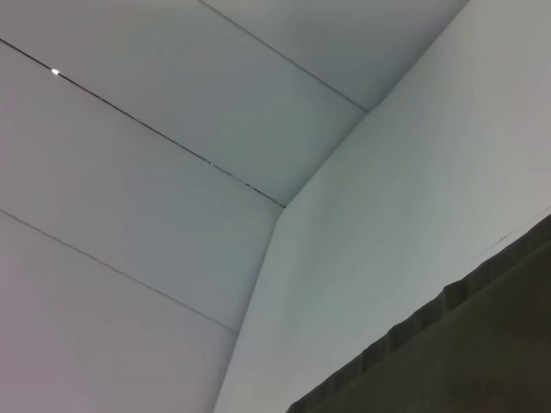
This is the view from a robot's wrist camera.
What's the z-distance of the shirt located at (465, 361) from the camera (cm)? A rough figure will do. Maybe 42 cm.
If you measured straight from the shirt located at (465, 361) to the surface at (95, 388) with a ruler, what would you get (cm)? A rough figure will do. Roughly 72 cm in a straight line.
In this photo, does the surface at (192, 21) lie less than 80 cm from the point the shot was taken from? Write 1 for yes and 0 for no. 0
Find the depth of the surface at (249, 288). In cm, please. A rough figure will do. About 119 cm from the camera.
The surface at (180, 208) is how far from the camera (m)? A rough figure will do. Looks like 1.21 m.
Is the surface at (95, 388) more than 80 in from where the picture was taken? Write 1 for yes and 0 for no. 0
